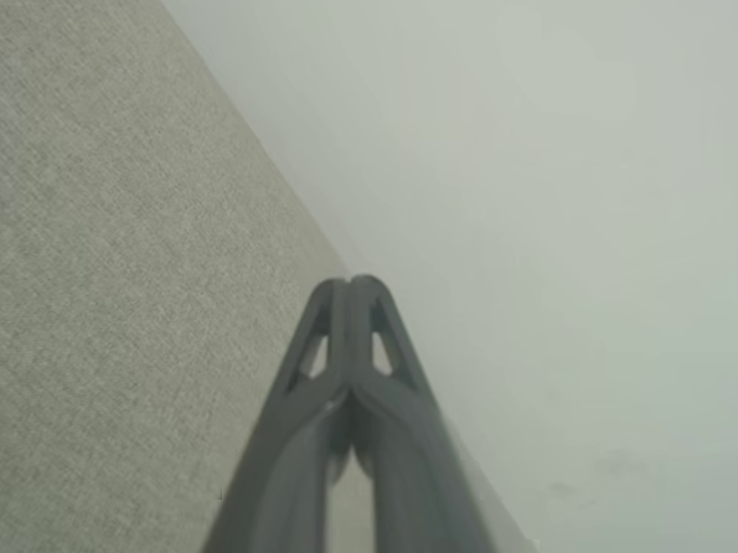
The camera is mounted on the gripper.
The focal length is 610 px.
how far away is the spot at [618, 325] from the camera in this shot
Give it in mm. 716 mm
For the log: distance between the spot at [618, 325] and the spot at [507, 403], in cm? 17.8 cm
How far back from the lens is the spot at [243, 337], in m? 0.284 m
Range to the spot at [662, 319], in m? 0.709 m
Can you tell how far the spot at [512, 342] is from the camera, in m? 0.740 m
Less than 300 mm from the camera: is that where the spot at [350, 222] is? no
